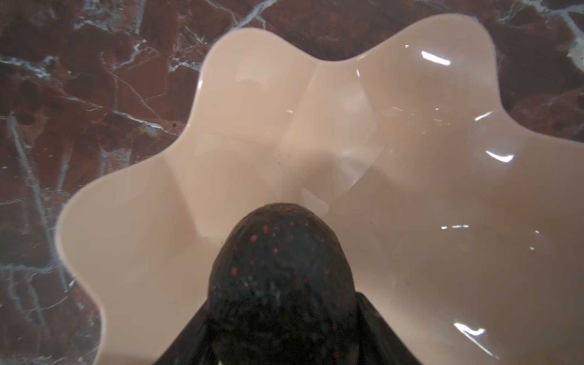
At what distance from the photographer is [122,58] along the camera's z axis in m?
0.165

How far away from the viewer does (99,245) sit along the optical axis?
8.9 centimetres

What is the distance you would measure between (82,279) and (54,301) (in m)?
0.111

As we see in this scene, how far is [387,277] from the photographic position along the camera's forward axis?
0.136 meters

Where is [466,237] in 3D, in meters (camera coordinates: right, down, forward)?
(0.107, 0.030, 0.121)

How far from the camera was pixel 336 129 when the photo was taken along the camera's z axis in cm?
11.9

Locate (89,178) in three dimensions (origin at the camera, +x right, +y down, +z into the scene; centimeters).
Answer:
(-14.9, -0.3, 15.7)

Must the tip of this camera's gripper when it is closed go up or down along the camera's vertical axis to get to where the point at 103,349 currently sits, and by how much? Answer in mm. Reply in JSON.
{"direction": "down", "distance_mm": 19}

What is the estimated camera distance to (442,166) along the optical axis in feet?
0.378

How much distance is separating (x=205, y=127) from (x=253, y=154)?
0.029 m

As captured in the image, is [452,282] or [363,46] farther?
[363,46]

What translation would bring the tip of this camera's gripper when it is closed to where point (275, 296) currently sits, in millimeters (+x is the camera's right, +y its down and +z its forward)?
(-2, -17, -30)

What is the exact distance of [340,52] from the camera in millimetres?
159

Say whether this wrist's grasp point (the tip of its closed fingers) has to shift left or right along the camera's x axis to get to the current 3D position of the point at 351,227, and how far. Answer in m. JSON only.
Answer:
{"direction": "right", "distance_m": 0.046}

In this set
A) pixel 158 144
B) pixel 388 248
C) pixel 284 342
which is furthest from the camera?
pixel 158 144

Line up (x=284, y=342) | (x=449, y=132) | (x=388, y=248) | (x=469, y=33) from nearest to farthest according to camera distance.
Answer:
(x=284, y=342) → (x=469, y=33) → (x=449, y=132) → (x=388, y=248)

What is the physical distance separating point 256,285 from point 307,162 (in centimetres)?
7.9

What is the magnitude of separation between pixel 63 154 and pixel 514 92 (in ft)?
1.127

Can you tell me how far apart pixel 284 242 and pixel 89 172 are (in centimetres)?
17.5

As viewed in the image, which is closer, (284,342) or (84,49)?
(284,342)

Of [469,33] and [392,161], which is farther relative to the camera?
[392,161]

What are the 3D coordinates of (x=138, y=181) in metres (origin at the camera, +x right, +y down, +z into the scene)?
(-0.067, -0.001, 0.095)

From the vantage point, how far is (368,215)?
138mm

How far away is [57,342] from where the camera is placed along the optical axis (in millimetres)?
146

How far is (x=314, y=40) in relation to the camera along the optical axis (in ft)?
0.526

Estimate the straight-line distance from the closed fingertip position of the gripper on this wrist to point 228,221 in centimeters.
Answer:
5.4

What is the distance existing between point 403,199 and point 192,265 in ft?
0.435
